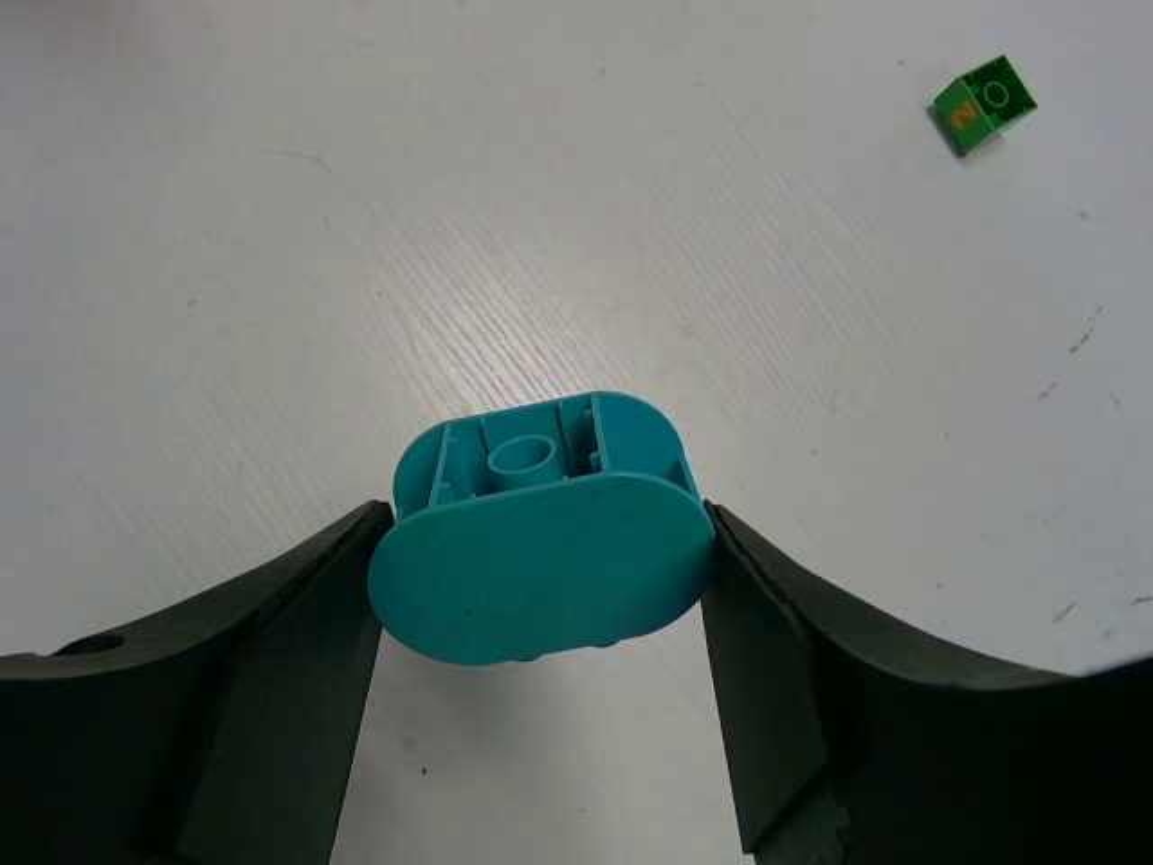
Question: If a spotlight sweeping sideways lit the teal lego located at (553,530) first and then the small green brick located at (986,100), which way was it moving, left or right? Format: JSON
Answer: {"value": "right"}

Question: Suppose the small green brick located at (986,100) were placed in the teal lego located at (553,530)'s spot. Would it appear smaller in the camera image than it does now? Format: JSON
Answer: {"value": "no"}

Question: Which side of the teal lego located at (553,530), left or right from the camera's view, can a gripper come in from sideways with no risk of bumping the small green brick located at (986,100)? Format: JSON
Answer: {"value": "left"}

